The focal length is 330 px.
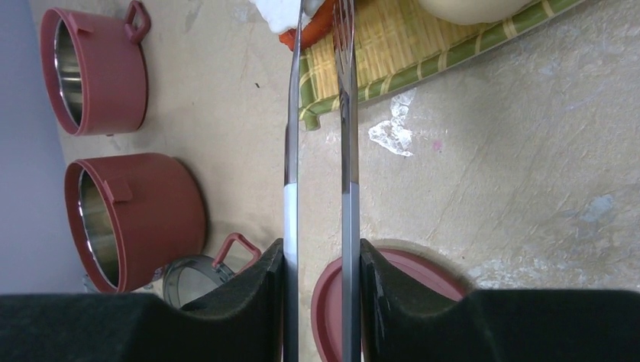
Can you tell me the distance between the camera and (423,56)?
7.19 inches

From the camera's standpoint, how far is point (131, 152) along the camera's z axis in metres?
0.473

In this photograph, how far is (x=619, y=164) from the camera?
0.144 metres

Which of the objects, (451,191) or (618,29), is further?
(451,191)

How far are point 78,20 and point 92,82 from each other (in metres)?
0.065

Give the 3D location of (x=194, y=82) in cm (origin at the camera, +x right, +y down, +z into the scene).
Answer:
(-12.9, -10.1, 34.3)

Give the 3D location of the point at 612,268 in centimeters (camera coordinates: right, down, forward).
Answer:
(13.9, 4.1, 15.2)

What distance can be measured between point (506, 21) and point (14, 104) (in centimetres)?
84.4

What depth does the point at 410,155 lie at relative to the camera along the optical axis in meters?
0.207

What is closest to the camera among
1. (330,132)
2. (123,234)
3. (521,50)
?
(521,50)

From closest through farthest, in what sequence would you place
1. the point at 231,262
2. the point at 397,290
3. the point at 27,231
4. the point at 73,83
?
the point at 397,290, the point at 231,262, the point at 73,83, the point at 27,231

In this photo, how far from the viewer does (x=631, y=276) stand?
0.148 metres

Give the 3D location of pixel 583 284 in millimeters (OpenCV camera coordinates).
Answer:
(132, 52, 160)

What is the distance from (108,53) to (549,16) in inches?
16.10

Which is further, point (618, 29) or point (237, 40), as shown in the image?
point (237, 40)

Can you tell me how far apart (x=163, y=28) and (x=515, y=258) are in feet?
1.284

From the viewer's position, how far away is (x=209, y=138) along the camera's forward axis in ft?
1.128

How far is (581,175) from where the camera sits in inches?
6.05

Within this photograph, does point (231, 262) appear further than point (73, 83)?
No

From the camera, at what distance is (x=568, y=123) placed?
0.153 meters

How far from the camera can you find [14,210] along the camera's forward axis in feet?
2.139

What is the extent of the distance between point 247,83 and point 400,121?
0.493ft

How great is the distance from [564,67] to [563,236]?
0.082 meters
